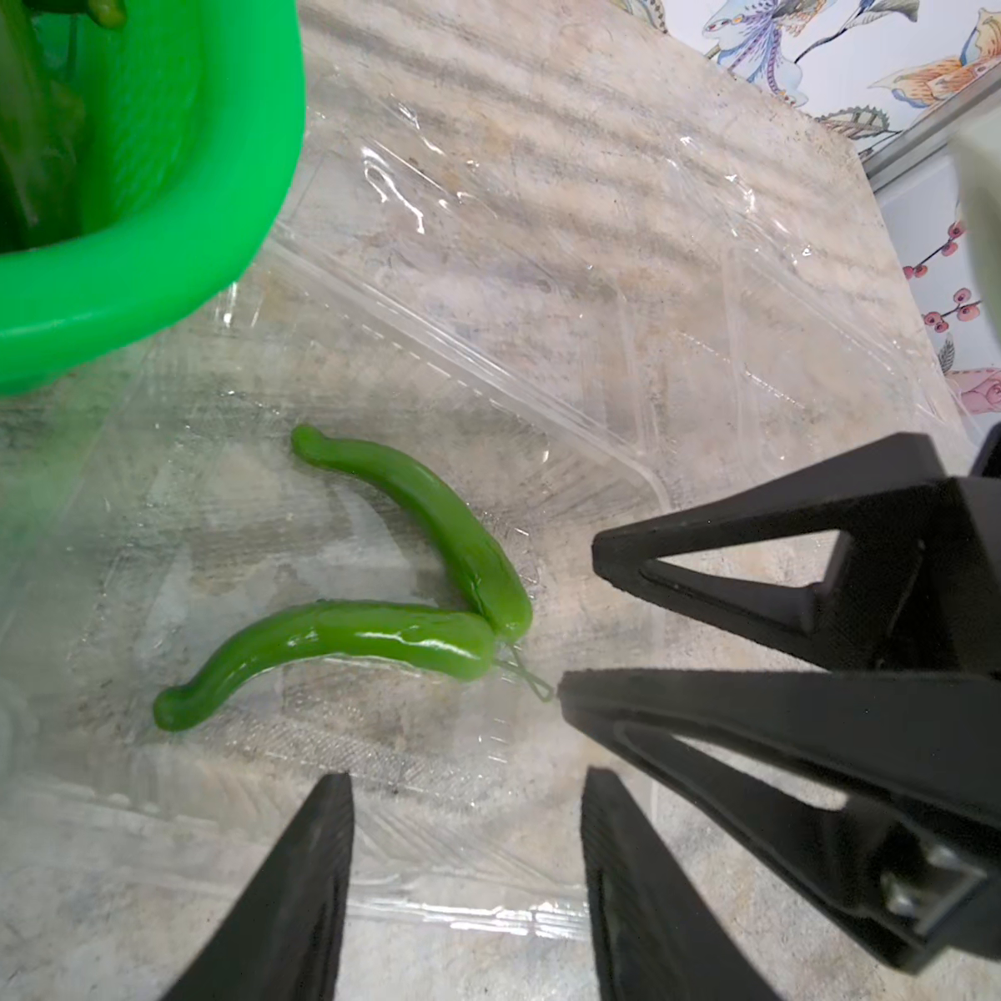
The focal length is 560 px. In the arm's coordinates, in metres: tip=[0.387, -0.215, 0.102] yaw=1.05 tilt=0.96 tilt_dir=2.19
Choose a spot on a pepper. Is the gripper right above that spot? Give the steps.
Pepper: at (409, 634)
Where the gripper would land: (316, 769)
Error right in the image ≈ 0.010 m
Error up in the image ≈ 0.032 m
Image right, in the arm's axes = (cos(yaw), sin(yaw)) = (cos(1.05), sin(1.05)) = (0.498, 0.867)
Image up, in the arm's axes = (-sin(yaw), cos(yaw)) = (-0.867, 0.498)
Move = error right * image right + error up * image up = 0.010 * (0.498, 0.867) + 0.032 * (-0.867, 0.498) = (-0.023, 0.025) m
New position = tip + move = (0.387, -0.215) + (-0.023, 0.025) = (0.364, -0.190) m
Length of the move = sqrt((-0.023)^2 + 0.025^2) = 0.034 m
Lined up (within 0.02 m)? 0.034 >= 0.02, so no
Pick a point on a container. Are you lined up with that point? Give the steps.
Container: at (193, 530)
Where the gripper would land: (316, 769)
Error right in the image ≈ -0.044 m
Error up in the image ≈ 0.062 m
Image right, in the arm's axes = (cos(yaw), sin(yaw)) = (cos(1.05), sin(1.05)) = (0.498, 0.867)
Image up, in the arm's axes = (-sin(yaw), cos(yaw)) = (-0.867, 0.498)
Move = error right * image right + error up * image up = -0.044 * (0.498, 0.867) + 0.062 * (-0.867, 0.498) = (-0.076, -0.007) m
New position = tip + move = (0.387, -0.215) + (-0.076, -0.007) = (0.311, -0.222) m
Length of the move = sqrt((-0.076)^2 + (-0.007)^2) = 0.076 m
Lined up (within 0.02 m)? 0.076 >= 0.02, so no
